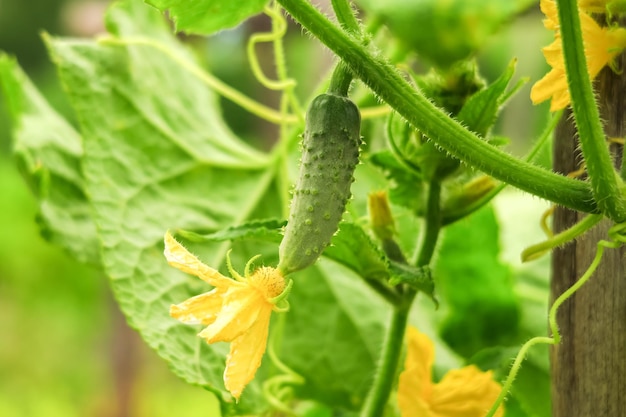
Seen from the camera, the young green cucumber at pixel (322,180) lies at a depth of forty-six centimetres.
The overall length of the young green cucumber at pixel (322,180) works out to six centimetres.
